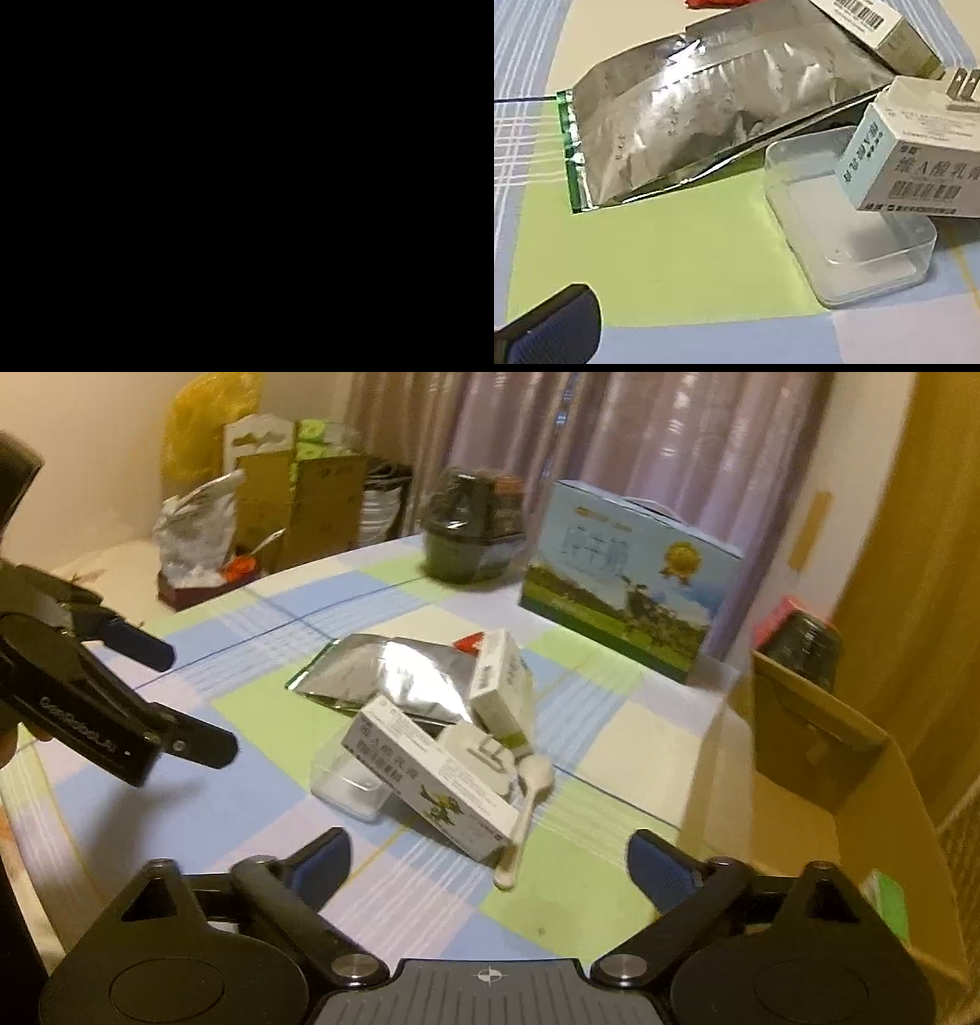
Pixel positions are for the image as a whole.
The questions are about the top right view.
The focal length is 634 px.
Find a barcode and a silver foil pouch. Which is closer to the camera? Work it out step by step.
Barcode: pixel (850, 6), depth: about 36.4 cm
Silver foil pouch: pixel (721, 100), depth: about 32.6 cm
Compare the depths: 32.6 < 36.4
Answer: silver foil pouch
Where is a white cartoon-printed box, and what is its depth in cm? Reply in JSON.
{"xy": [962, 172], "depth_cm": 27.0}
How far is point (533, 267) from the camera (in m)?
0.28
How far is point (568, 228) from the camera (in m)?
0.30
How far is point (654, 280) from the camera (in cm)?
28.4
